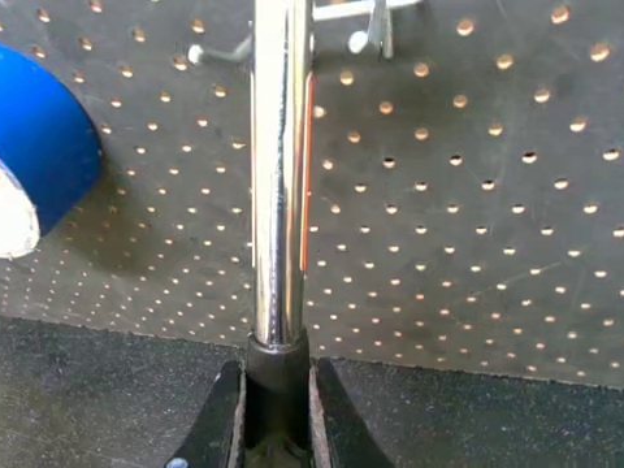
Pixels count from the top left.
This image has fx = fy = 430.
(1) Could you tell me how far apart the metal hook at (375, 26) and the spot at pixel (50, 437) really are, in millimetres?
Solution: around 357 millimetres
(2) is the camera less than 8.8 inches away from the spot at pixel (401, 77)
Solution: yep
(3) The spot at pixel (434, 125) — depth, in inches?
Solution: around 6 inches
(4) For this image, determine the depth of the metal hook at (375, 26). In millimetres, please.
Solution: around 141 millimetres
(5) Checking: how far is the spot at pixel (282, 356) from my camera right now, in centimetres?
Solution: around 8 centimetres
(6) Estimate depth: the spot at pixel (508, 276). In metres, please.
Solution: around 0.21 metres
